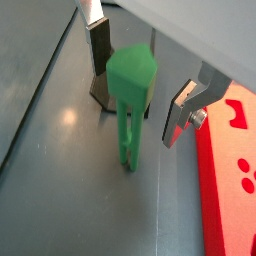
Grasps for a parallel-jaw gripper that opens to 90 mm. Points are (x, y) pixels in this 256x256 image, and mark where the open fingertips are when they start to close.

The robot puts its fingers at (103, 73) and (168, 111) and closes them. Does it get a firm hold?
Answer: Yes

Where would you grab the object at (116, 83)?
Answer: [[98, 87], [162, 92]]

